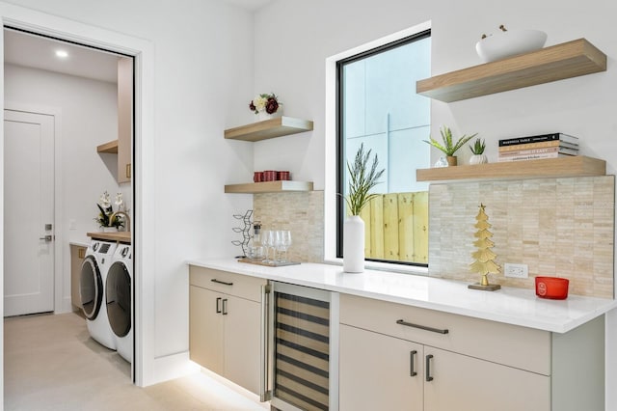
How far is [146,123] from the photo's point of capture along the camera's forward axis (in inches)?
123

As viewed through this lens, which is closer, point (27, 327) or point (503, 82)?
point (503, 82)

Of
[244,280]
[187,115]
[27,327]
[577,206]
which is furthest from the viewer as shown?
[27,327]

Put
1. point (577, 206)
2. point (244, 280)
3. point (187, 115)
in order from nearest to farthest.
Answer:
point (577, 206) < point (244, 280) < point (187, 115)

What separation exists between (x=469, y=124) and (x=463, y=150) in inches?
5.4

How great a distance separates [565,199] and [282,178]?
188 centimetres

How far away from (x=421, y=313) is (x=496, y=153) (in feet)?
3.07

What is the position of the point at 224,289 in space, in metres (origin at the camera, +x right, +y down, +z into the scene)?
(-0.56, 0.56, 2.96)

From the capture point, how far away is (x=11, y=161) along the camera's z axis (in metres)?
4.82

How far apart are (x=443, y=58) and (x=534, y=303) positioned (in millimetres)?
1386

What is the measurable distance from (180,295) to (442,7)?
2.56 meters

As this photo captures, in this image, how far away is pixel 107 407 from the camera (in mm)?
2723

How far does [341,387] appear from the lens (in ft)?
7.13

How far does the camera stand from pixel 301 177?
10.9 ft

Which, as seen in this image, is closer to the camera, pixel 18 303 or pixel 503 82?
pixel 503 82

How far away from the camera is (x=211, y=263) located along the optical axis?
309 cm

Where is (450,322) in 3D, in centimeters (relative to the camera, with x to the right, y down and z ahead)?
(55, 45, 173)

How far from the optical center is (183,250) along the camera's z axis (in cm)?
332

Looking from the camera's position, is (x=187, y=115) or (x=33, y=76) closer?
(x=187, y=115)

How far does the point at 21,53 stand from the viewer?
14.6ft

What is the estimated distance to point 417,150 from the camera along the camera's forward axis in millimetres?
2764

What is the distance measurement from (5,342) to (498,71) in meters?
4.39

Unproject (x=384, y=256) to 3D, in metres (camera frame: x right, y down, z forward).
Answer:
(0.50, 0.33, 2.95)
